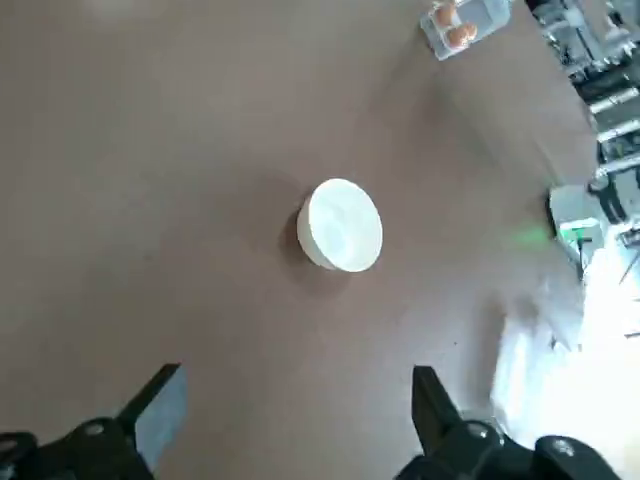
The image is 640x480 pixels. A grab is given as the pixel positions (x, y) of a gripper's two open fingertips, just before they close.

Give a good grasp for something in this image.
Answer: [[341, 253], [350, 286]]

